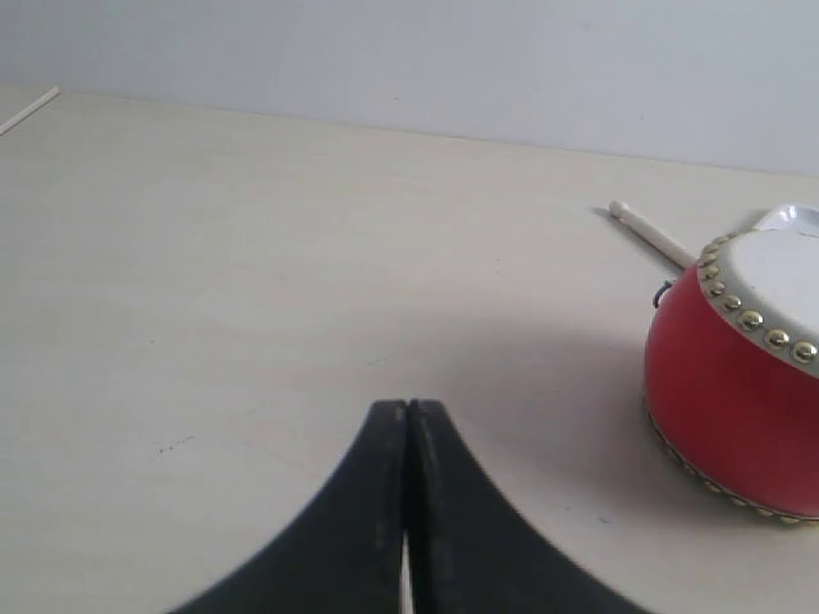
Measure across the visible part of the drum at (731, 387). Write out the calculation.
Real size ≈ 13.3 cm
Endpoints: (731, 236), (731, 499)
Size in the image = 499 − 236 = 263 px
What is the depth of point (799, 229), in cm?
56.8
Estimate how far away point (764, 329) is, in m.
0.278
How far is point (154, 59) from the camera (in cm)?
63.9
